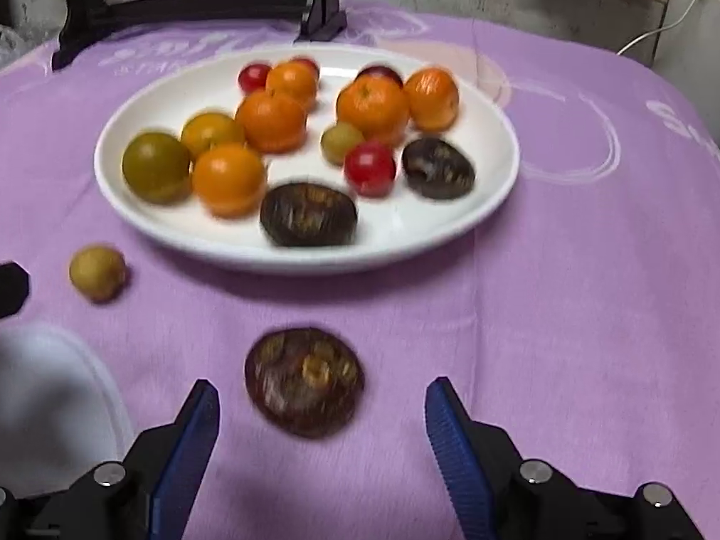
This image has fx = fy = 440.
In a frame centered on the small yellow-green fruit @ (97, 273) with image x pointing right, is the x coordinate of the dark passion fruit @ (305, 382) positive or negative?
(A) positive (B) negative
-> (A) positive
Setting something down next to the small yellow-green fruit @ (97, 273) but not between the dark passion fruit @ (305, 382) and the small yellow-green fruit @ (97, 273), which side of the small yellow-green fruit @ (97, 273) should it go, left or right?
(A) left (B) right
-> (A) left
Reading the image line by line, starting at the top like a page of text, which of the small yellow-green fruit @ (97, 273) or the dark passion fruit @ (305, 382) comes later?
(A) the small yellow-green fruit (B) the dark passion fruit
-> (B) the dark passion fruit
